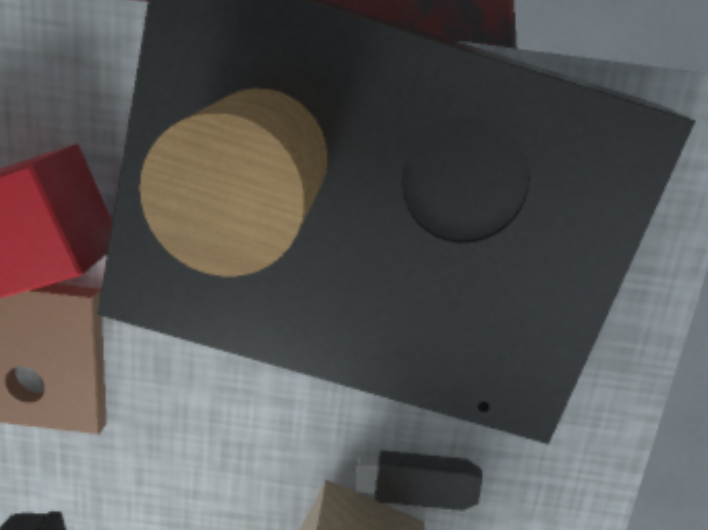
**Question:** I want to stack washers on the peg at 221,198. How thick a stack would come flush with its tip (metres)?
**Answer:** About 0.051 metres.

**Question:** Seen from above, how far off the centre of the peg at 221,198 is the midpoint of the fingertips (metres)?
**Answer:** About 0.048 metres.

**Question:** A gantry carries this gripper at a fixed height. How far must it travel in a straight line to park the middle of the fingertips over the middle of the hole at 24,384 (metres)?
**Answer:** About 0.157 metres.

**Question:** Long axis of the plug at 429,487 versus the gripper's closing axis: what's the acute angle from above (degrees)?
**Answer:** About 2°.

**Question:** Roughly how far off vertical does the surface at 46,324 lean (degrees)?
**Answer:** About 90°.

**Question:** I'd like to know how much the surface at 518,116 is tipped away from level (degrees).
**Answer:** About 0°.

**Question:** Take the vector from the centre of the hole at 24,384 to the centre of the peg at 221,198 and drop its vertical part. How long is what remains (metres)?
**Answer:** About 0.141 metres.

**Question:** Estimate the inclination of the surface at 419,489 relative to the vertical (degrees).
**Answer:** About 90°.

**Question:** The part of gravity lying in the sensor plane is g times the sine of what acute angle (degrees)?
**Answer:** About 19°.

